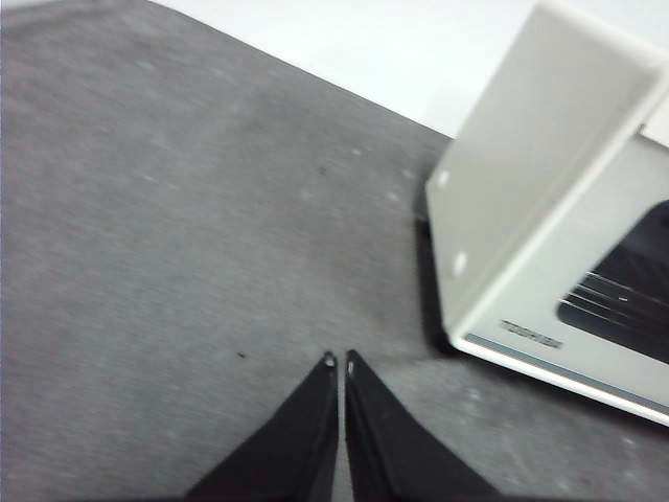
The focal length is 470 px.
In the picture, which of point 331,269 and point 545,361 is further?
point 331,269

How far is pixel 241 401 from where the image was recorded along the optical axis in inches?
9.26

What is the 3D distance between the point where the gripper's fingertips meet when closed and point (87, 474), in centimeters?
13.0

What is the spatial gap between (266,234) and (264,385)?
0.130 metres

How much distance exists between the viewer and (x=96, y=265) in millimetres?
264

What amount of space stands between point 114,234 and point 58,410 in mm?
119

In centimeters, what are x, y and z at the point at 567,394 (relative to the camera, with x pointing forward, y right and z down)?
(34.2, 16.1, 10.3)

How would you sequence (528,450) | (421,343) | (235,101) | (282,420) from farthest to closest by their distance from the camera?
(235,101)
(421,343)
(528,450)
(282,420)

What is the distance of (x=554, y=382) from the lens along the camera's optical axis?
0.297 meters

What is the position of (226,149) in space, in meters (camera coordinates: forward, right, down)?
(0.421, -0.103, -0.091)

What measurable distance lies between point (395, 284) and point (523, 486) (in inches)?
6.13

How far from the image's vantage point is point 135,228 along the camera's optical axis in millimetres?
298

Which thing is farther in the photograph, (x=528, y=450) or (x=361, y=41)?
(x=361, y=41)

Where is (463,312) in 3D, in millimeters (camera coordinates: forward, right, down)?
(281, 72, 36)

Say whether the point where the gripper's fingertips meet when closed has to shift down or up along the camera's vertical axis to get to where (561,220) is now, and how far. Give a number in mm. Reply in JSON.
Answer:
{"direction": "up", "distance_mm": 45}

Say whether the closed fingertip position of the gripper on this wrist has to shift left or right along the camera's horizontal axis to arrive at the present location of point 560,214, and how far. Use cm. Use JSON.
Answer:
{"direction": "right", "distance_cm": 10.5}

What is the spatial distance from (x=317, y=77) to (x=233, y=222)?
407 mm

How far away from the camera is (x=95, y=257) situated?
10.54 inches

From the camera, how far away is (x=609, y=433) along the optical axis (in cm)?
32.8

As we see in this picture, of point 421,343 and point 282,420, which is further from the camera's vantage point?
point 421,343

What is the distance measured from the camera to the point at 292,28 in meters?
0.648

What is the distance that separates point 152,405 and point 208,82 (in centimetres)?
39.8

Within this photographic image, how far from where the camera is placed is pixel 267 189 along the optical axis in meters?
0.395

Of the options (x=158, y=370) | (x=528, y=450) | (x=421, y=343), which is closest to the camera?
(x=158, y=370)

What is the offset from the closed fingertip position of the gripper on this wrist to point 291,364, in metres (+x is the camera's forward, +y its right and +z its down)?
(0.142, -0.030, 0.033)

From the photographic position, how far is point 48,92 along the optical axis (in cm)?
37.8

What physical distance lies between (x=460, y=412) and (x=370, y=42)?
52.9cm
